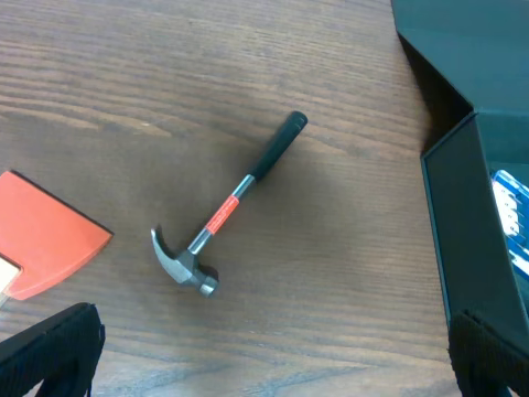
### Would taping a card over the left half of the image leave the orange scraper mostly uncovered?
no

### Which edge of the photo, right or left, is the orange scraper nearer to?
left

